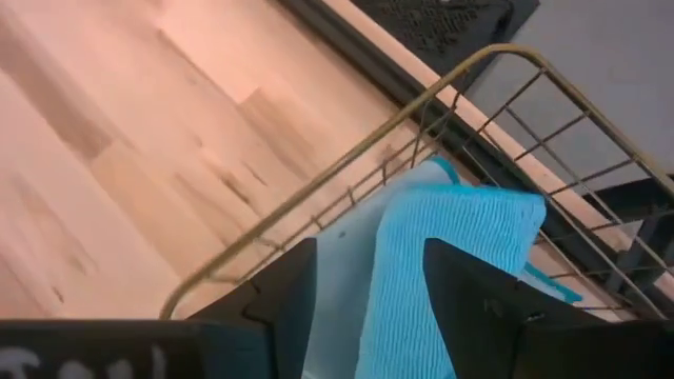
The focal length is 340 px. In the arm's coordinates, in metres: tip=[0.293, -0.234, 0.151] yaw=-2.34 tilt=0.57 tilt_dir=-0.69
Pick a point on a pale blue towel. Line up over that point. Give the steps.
Pale blue towel: at (335, 276)
Spot straight below the gripper: (364, 255)
Offset right in the image: about -0.016 m
Offset up in the image: about -0.012 m
Image right, in the arm's axes = (cos(yaw), sin(yaw)) = (cos(-2.34), sin(-2.34)) = (-0.696, -0.718)
Image up, in the arm's axes = (-sin(yaw), cos(yaw)) = (0.718, -0.696)
Move = offset right * image right + offset up * image up = -0.016 * (-0.696, -0.718) + (-0.012) * (0.718, -0.696) = (0.003, 0.020) m
Target = tip + move = (0.293, -0.234) + (0.003, 0.020) = (0.296, -0.214) m
Distance to move = sqrt(0.003^2 + 0.020^2) = 0.02022 m
Already lined up (within 0.02 m)? 0.02022 >= 0.02, so no
